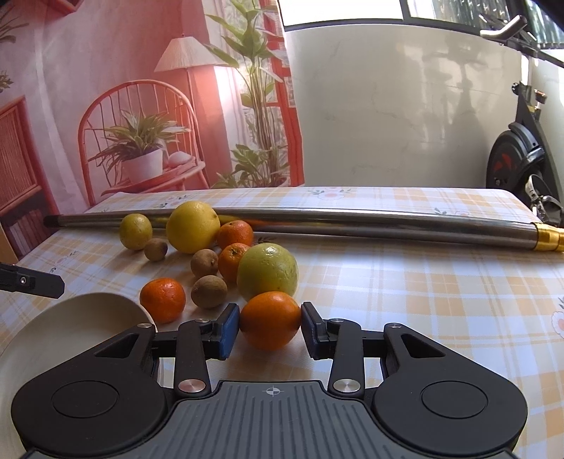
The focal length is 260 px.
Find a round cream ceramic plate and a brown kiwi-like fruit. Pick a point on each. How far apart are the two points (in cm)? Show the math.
Round cream ceramic plate: at (77, 324), depth ≈ 19.2 cm
Brown kiwi-like fruit: at (208, 293), depth ≈ 19.9 cm
Gap across the image ≈ 14.0 cm
Depth gap = 19.9 − 19.2 = 0.7 cm
Total distance = √(gap across the image² + depth gap²) = √(14.0² + 0.7²) = 14.0 cm
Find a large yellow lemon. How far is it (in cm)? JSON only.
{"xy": [192, 225], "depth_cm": 26.0}
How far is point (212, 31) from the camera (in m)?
0.699
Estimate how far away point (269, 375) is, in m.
0.149
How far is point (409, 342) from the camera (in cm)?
7.7
